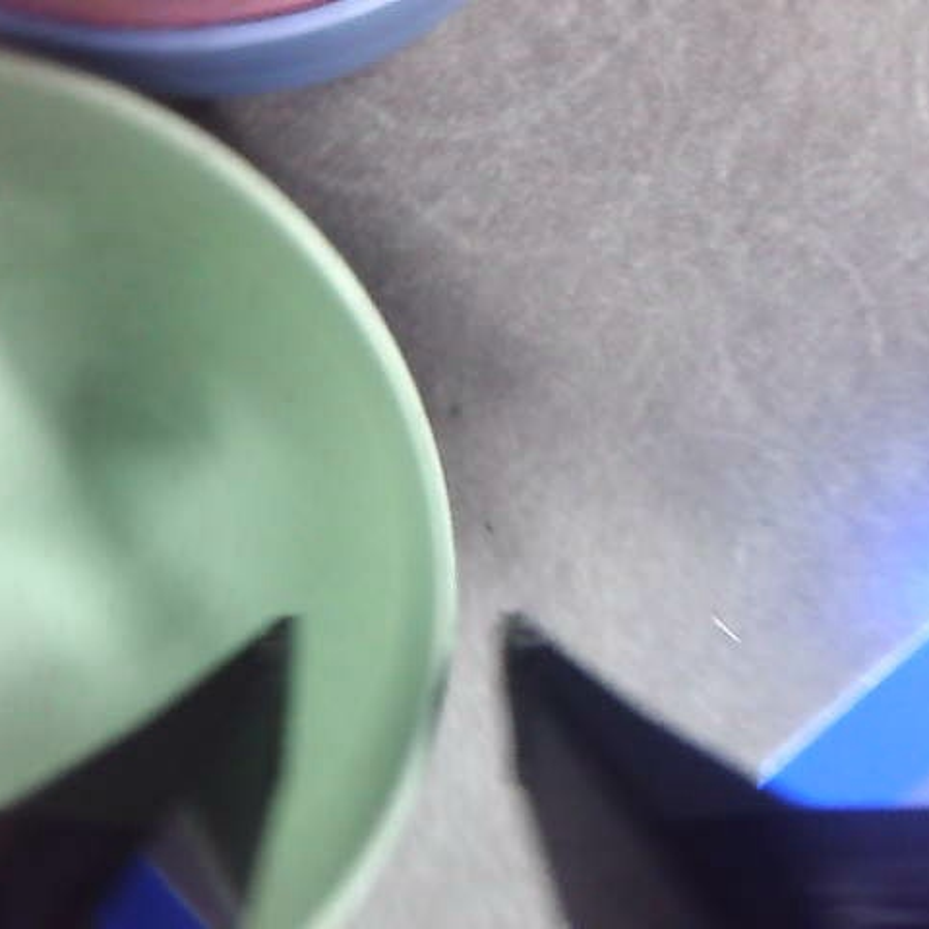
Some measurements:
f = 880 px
In the wrist camera image, what side-to-side and up-down translation aligns the tool tip with the green bowl @ (99, 424)? No need to be exact. Shift it 6 cm to the left and 2 cm up.
State the lateral offset of the blue bowl @ (331, 39) with respect to the gripper tips. No need to be exact. Looks like 1 cm to the left.
After a 7.3 cm push forward along its pointing axis, is the end effector still shy of the blue bowl @ (331, 39)? no
Robot, how far forward along the approach axis is the green bowl @ (99, 424) from your fingertips? No need to be exact. I'd say 6 cm.
